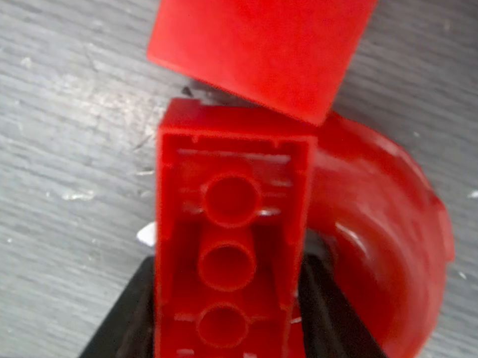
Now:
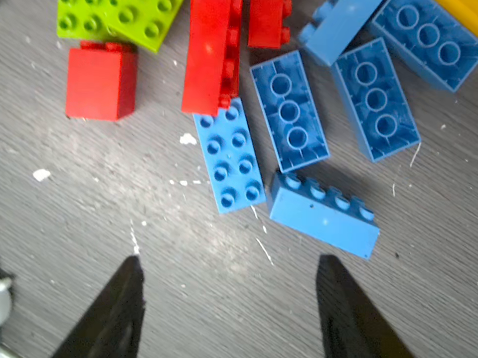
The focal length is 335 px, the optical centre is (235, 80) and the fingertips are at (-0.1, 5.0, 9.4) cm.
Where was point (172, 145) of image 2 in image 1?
[475, 104]
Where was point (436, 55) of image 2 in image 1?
out of view
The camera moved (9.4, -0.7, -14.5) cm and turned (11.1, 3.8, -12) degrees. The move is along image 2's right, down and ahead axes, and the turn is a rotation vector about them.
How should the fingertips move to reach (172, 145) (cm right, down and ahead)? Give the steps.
Match in image 1: (475, 104)
Lens distortion: small
With the camera's turn undone = (475, 104) rotated by (-11.1, -3.8, 12) degrees = (436, 216)
Disparity in x = 436 - 172 = 264 px
Pixels from centre = 436 - 235 = 201 px
Depth = (focal length * move right - pixels from centre * move ahead) / disparity = (335 * 9.4 - 201 * (-14.5)) / 264 = (3149 - (-2914.5)) / 264 = 6063.5 / 264 = 23.0 cm
Right of the camera: about -4.3 cm
Down from the camera: about 4.2 cm
Offset = (right, down, depth) - fingertips = (-4.3, 4.2, 23.0) - (-0.1, 5.0, 9.4) = (-4.2, -0.8, 13.6) cm
Between the fingers? no
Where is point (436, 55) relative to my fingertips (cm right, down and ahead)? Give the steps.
Match in image 1: out of view, so can't triangulate
Estimated depth: about 19.9 cm
Right of the camera = (x - centre x) * depth / focal length = (436 - 235) * 19.9 / 335 = 11.9 cm
Down from the camera = (y - centre y) * depth / focal length = (55 - 80) * 19.9 / 335 = -1.5 cm
Offset = (right, down, depth) - fingertips = (11.9, -1.5, 19.9) - (-0.1, 5.0, 9.4) = (12.0, -6.5, 10.5) cm
Between the fingers? no
